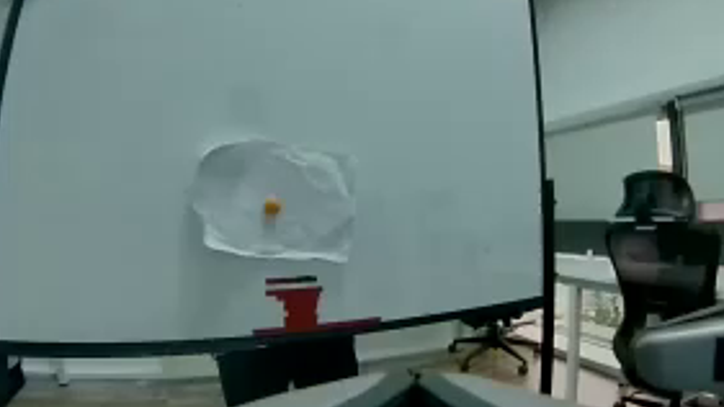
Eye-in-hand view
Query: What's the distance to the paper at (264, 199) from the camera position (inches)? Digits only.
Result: 26.6
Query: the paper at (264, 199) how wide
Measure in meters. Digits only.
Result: 0.208
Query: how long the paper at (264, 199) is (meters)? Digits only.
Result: 0.297
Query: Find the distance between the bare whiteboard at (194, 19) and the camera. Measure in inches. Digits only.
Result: 25.1
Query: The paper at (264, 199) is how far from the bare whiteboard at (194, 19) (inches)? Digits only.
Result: 14.3
